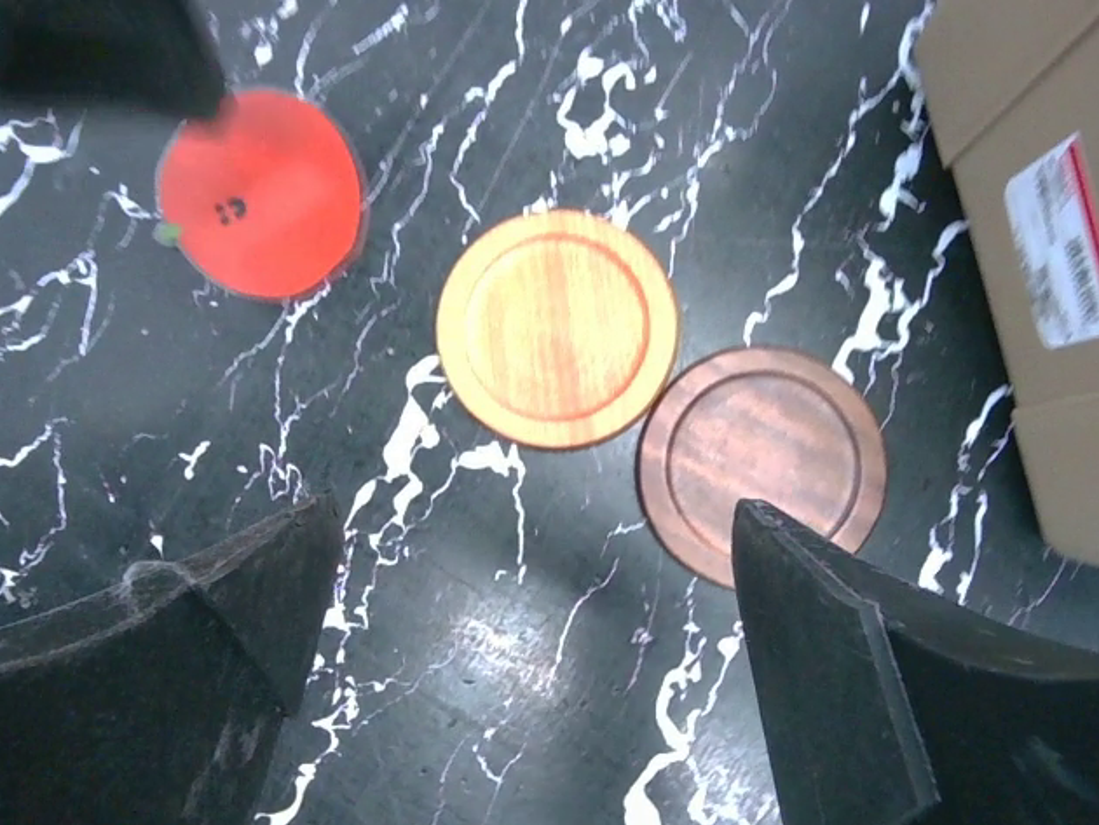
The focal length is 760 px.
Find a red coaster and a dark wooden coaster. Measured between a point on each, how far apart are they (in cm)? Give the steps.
Red coaster: at (262, 208), depth ≈ 29.4 cm
Dark wooden coaster: at (761, 428), depth ≈ 27.5 cm
Offset in the image plane ≈ 20.8 cm
Depth offset = 29.4 - 27.5 = 1.9 cm
Total distance = sqrt(offset in the image plane^2 + depth offset^2) = sqrt(20.8^2 + 1.9^2) = 20.9 cm
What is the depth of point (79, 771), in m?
0.069
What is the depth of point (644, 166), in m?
0.290
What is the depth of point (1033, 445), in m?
0.255
